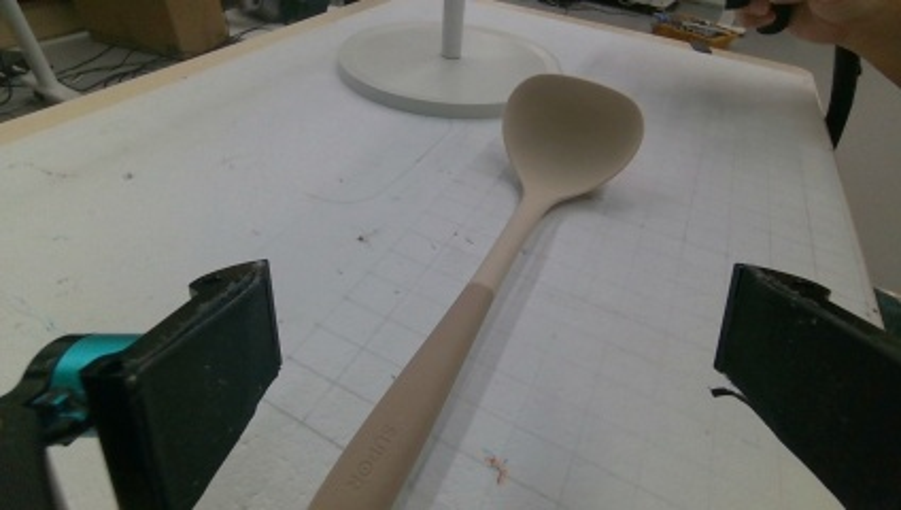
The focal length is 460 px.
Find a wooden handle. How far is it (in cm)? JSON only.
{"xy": [370, 472], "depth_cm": 15.2}
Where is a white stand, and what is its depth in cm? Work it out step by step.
Position in the image: (409, 69)
Edge pixels: (338, 52), (557, 64)
Apparent size = √((557 - 338)² + (64 - 52)²) = 219 px
Real size ≈ 20.9 cm
Distance = focal length × real size / apparent size = 460 × 20.9 / 219 = 43.9 cm
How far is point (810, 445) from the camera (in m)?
0.073
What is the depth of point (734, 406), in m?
0.193
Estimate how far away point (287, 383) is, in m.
0.185
